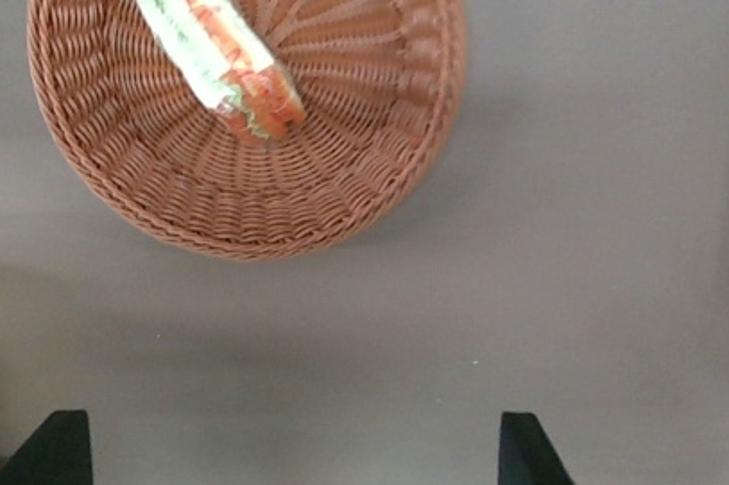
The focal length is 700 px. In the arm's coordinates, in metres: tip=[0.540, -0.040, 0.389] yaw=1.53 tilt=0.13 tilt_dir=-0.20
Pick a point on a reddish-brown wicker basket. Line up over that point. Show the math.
Reddish-brown wicker basket: at (366, 136)
Spot straight below the gripper: (343, 124)
Error right in the picture: about 0.017 m
Error up in the picture: about -0.009 m
Picture right, in the arm's axes = (cos(yaw), sin(yaw)) = (cos(1.53), sin(1.53)) = (0.041, 0.999)
Picture up, in the arm's axes = (-sin(yaw), cos(yaw)) = (-0.999, 0.041)
Move = error right * picture right + error up * picture up = 0.017 * (0.041, 0.999) + (-0.009) * (-0.999, 0.041) = (0.010, 0.017) m
Target = tip + move = (0.540, -0.040) + (0.010, 0.017) = (0.550, -0.023) m
Length of the move = sqrt(0.010^2 + 0.017^2) = 0.01972 m
Lined up to begin with (within 0.02 m)? 0.01972 < 0.02, so yes
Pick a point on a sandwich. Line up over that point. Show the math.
Sandwich: at (217, 45)
Spot straight below the gripper: (343, 124)
Error right in the picture: about -0.072 m
Error up in the picture: about 0.066 m
Picture right, in the arm's axes = (cos(yaw), sin(yaw)) = (cos(1.53), sin(1.53)) = (0.041, 0.999)
Picture up, in the arm's axes = (-sin(yaw), cos(yaw)) = (-0.999, 0.041)
Move = error right * picture right + error up * picture up = -0.072 * (0.041, 0.999) + 0.066 * (-0.999, 0.041) = (-0.069, -0.069) m
Target = tip + move = (0.540, -0.040) + (-0.069, -0.069) = (0.471, -0.109) m
Length of the move = sqrt((-0.069)^2 + (-0.069)^2) = 0.098 m
Lined up to begin with (within 0.02 m)? 0.098 >= 0.02, so no
